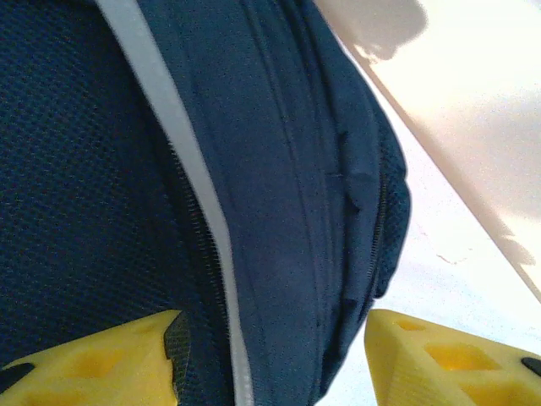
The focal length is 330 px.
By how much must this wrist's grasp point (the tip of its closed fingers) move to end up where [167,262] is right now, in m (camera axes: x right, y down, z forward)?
(-0.036, -0.015, 0.017)

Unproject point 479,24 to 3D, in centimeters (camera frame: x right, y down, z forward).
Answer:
(12.1, -10.3, 19.0)

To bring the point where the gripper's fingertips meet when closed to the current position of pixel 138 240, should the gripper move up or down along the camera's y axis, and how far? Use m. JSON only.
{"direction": "up", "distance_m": 0.023}

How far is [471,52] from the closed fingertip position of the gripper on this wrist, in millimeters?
214

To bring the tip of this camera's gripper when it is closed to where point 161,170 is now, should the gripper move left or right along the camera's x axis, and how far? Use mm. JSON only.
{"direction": "left", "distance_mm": 37}

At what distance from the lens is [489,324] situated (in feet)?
1.34

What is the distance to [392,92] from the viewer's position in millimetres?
272

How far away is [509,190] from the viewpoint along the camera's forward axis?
313mm

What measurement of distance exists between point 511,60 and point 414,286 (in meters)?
0.20

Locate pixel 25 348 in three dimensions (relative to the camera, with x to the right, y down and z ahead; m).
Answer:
(-0.069, 0.041, 0.092)

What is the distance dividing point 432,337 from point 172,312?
0.210ft

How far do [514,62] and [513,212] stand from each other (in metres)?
0.20

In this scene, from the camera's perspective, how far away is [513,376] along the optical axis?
2.30 inches

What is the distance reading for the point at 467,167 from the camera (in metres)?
0.31

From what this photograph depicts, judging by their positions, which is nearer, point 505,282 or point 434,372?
point 434,372

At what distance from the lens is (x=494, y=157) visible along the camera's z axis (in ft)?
0.93

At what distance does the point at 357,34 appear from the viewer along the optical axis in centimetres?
23.8

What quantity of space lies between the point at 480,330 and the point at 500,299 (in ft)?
0.18

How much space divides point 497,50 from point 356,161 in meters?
0.12

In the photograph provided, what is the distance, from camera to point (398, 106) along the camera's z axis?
0.28 metres

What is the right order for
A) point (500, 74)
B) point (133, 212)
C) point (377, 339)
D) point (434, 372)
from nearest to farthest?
1. point (434, 372)
2. point (377, 339)
3. point (133, 212)
4. point (500, 74)

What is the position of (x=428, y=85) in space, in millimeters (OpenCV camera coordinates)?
(119, -88, 249)

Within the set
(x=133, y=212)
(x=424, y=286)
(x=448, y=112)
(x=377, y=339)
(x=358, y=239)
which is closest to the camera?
(x=377, y=339)

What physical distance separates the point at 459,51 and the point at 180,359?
0.24 meters

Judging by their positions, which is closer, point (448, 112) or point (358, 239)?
point (358, 239)

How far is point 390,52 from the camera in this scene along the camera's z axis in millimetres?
238

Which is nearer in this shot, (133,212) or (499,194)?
(133,212)
